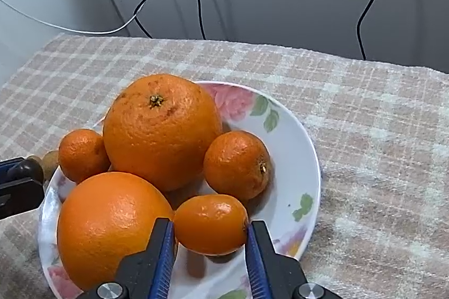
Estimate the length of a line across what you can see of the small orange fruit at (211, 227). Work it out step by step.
True size: about 2.4 cm
Endpoints: (211, 194), (211, 255)
Size in pixels = 255 - 194 = 61 px
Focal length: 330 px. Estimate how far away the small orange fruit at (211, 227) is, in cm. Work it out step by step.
Distance = focal length * true size / size in pixels = 330 * 2.4 / 61 = 13.0 cm
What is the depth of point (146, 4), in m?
0.551
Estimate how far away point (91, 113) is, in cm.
31.1
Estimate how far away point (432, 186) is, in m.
0.168
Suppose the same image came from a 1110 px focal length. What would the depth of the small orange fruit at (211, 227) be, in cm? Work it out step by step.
Distance = focal length * true size / size in pixels = 1110 * 2.4 / 61 = 43.7 cm
